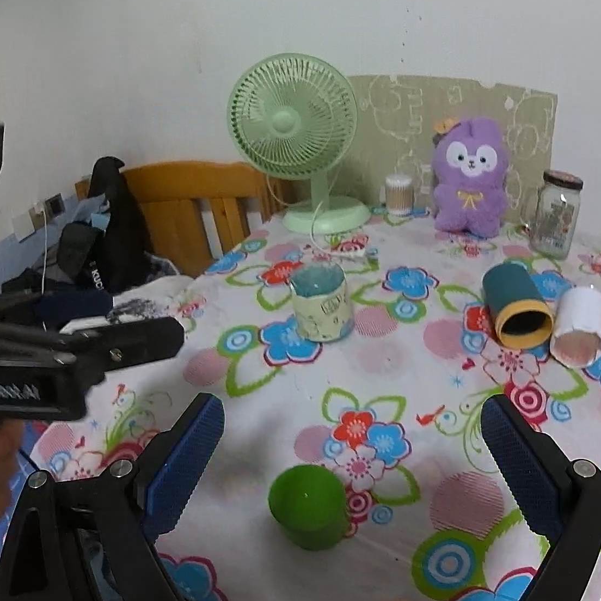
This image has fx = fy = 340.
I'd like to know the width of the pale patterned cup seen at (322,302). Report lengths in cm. 5.9 cm
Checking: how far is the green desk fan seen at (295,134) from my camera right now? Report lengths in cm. 45.2 cm
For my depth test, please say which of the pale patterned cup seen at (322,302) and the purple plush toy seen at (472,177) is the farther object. the purple plush toy
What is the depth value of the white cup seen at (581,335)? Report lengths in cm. 28.7 cm
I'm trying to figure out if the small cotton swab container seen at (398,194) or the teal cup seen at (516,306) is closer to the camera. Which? the teal cup
